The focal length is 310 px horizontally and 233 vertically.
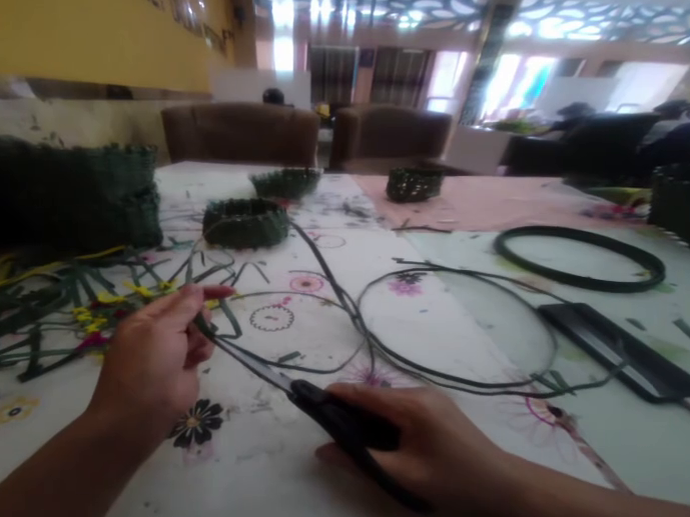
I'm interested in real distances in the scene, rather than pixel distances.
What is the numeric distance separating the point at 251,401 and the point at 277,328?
0.12m

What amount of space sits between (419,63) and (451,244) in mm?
6190

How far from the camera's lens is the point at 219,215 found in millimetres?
524

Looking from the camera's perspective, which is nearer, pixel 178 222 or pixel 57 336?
pixel 57 336

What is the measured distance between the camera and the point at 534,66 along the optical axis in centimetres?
561.1

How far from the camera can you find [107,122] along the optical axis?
1.11 m

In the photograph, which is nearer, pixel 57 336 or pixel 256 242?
pixel 57 336

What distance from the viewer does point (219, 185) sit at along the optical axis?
902mm

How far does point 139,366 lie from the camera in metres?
0.18

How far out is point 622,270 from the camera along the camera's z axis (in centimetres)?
62.2

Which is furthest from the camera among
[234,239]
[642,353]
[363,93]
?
[363,93]

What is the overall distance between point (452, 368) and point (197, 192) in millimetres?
846

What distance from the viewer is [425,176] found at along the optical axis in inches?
34.78

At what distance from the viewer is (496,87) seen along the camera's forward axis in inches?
232.29

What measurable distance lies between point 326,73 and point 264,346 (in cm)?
570.6

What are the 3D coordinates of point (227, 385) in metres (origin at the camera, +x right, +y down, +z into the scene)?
(-0.120, 0.169, 0.308)

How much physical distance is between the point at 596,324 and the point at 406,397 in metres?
0.38

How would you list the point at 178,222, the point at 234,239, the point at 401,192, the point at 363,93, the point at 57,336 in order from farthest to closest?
the point at 363,93
the point at 401,192
the point at 178,222
the point at 234,239
the point at 57,336

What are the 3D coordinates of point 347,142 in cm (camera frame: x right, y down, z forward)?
(0.7, -80.7, 162.1)

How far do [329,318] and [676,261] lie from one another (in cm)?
73.5

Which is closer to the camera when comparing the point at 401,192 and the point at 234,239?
the point at 234,239

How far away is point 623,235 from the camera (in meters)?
0.79

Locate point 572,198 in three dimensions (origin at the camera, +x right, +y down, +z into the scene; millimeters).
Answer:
(707, -253, 1044)
